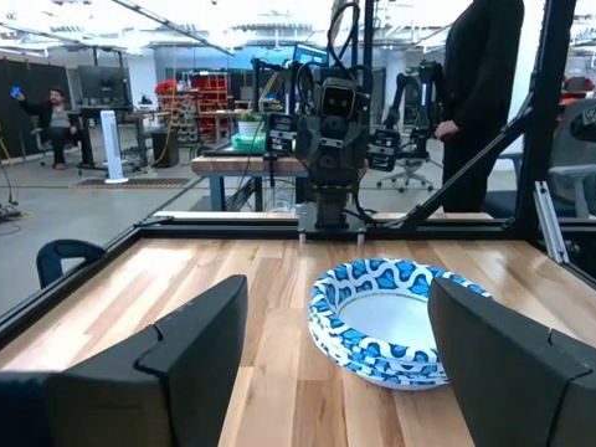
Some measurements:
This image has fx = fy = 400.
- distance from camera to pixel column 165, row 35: 4.99 m
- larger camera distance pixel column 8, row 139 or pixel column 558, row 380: pixel column 8, row 139
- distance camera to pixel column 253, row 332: 0.46 m
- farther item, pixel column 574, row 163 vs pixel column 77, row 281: pixel column 574, row 163
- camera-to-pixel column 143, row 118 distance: 5.30 m
